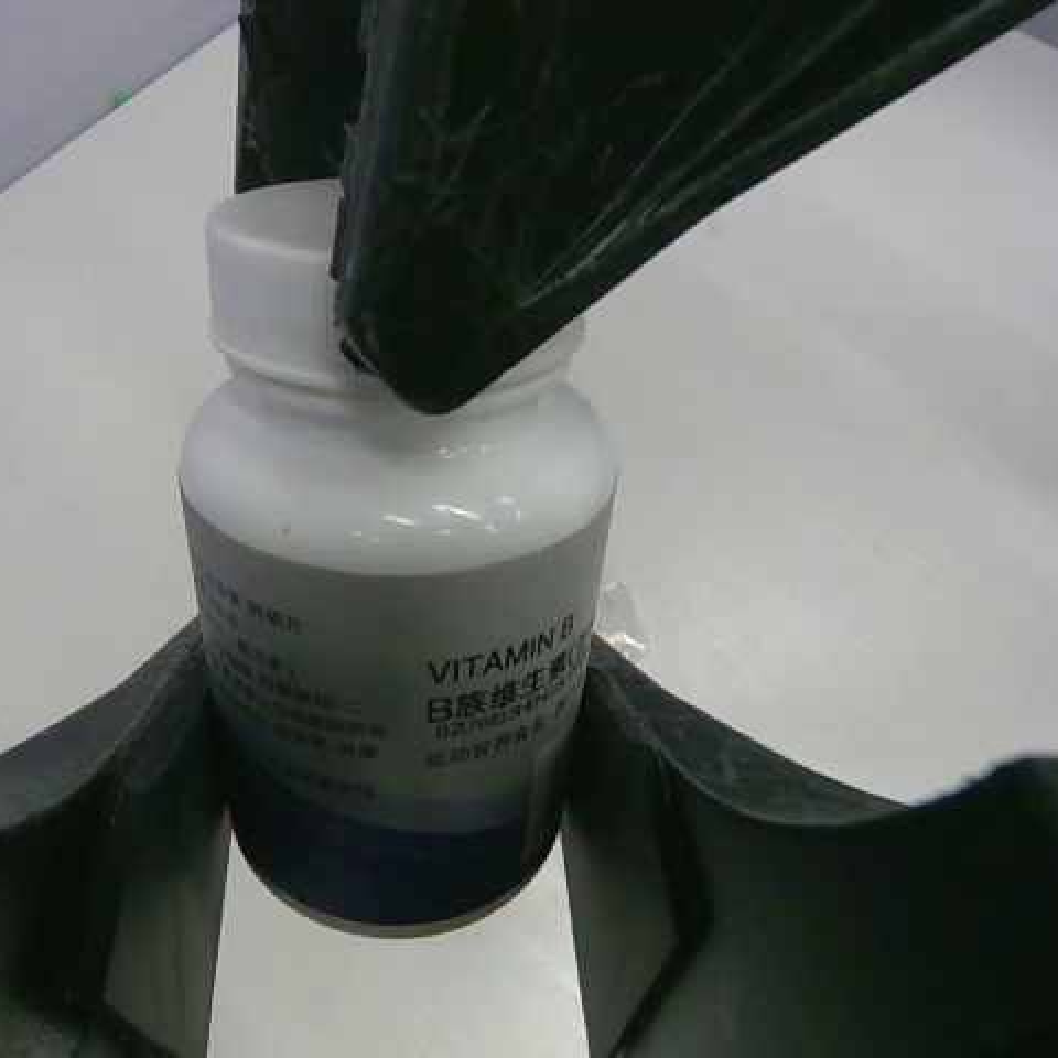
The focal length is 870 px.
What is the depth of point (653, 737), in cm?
9.2
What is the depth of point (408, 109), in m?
0.060
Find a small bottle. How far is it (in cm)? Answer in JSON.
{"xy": [397, 560], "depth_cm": 8.4}
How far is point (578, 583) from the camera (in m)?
0.096
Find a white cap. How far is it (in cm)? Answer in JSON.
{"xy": [274, 232], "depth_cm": 8.2}
